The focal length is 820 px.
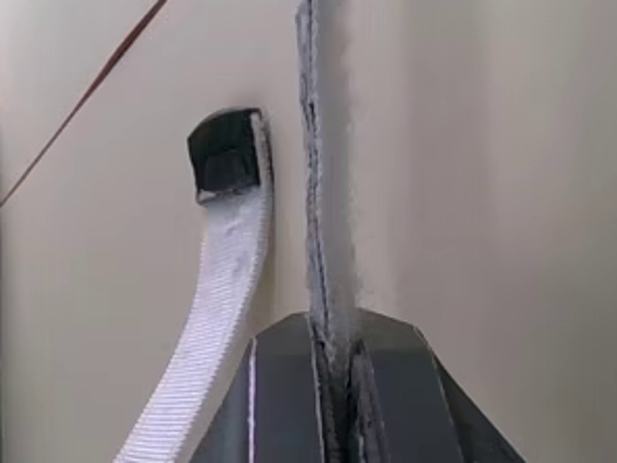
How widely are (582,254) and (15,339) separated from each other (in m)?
0.267

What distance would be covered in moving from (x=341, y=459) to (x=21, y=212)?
0.269m

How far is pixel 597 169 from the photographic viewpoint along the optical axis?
0.329 feet

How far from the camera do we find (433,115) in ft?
0.404

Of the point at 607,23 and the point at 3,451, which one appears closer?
the point at 607,23

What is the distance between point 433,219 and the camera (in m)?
0.121

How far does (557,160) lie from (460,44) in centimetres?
2.5

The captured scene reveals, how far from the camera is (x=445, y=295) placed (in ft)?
0.388

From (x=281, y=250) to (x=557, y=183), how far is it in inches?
2.62

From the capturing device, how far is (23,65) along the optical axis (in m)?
0.316

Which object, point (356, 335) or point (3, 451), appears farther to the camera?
point (3, 451)

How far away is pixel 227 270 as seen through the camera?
16.2 centimetres

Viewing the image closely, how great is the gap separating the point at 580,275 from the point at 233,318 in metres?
0.073

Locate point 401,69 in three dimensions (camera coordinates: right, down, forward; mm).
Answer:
(15, -25, 129)

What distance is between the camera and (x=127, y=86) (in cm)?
22.0

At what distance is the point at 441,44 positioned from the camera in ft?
0.403

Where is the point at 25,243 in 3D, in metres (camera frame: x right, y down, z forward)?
(-0.110, 0.005, 0.311)

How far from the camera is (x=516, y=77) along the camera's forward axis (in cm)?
11.1

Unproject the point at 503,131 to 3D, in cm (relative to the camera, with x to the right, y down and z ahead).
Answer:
(2.6, -1.3, 11.2)

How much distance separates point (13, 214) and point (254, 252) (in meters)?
0.198
